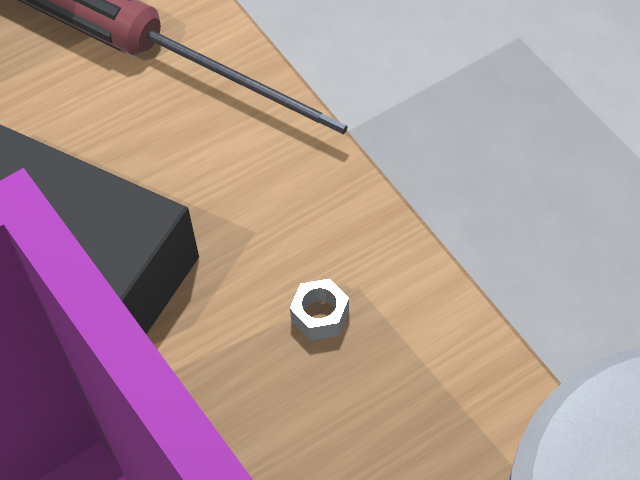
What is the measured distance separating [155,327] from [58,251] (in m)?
0.129

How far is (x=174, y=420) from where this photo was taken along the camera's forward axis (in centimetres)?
25.7

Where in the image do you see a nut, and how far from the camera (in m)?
(312, 296), 0.405 m

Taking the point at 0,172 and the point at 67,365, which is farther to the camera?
the point at 0,172

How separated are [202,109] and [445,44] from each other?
1.067 m

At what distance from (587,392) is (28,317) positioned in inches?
5.35

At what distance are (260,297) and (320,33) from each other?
1123mm

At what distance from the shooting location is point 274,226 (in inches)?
16.71

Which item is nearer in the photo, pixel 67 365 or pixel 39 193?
pixel 39 193

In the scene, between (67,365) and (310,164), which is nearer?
(67,365)

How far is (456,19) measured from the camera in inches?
59.32

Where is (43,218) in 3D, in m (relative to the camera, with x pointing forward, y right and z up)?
(0.284, -0.061, 0.005)

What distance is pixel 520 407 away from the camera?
38.6 centimetres

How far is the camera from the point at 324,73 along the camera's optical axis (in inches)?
57.90

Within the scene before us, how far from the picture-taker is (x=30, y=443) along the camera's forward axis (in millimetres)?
359

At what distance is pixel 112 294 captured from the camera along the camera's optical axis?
0.273 m

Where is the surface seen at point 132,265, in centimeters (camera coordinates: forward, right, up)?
(38.3, -5.6, -0.8)

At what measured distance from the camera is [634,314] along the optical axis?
1.288 metres
